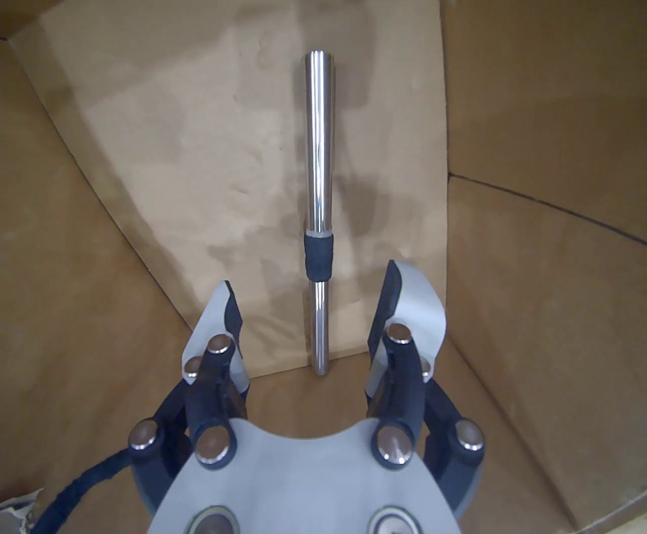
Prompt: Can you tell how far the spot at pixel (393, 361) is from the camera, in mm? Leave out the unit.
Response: 79

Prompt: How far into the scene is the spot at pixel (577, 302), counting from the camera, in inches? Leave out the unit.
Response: 3.4

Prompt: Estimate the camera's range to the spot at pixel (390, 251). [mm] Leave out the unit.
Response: 180

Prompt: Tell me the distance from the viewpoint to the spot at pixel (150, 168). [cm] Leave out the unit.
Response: 14.1

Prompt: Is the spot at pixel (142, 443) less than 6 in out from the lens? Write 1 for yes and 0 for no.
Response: 1

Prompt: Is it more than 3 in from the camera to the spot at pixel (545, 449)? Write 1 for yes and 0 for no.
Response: 1

